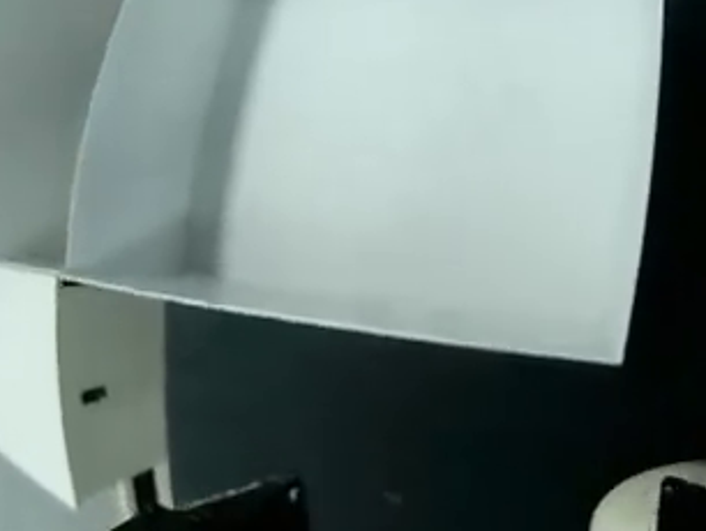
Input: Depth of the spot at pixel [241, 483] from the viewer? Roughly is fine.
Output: approximately 438 mm
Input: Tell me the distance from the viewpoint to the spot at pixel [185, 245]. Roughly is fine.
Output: approximately 459 mm
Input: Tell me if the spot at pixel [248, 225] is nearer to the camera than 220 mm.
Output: no
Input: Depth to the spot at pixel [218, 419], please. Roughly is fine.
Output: approximately 446 mm
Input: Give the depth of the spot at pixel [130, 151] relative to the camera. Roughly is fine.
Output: approximately 378 mm
